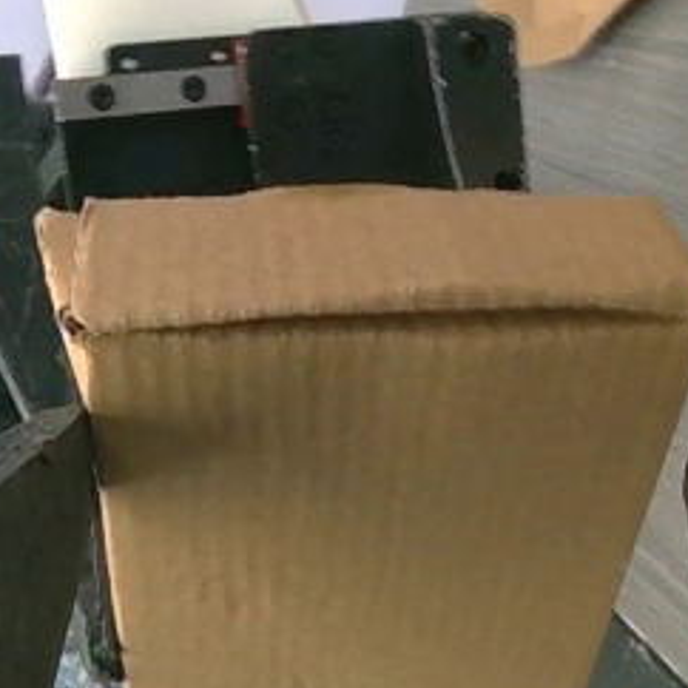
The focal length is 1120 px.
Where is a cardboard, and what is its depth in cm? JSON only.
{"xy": [385, 407], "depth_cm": 14.4}
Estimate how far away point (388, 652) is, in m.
0.180
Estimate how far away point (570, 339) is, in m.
0.141
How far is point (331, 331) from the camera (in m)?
0.135
